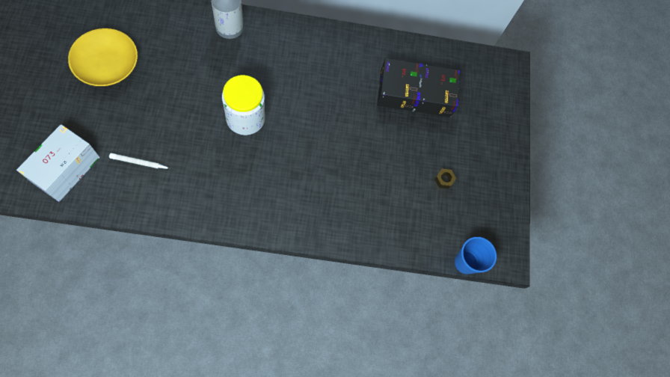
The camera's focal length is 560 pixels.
**Question:** distance camera the cup at (x=475, y=256)
Answer in metres.
**Answer:** 1.20

**Question:** If I drew a straight line from the nut at (x=449, y=175) to the box at (x=59, y=162), how long would it be (metres)?
**Answer:** 0.81

**Question:** What depth would a depth sensor at the camera report for pixel (x=170, y=43) (metres)?
**Answer:** 1.30

**Question:** distance camera the nut at (x=449, y=175)
Answer in metres.
**Answer:** 1.25

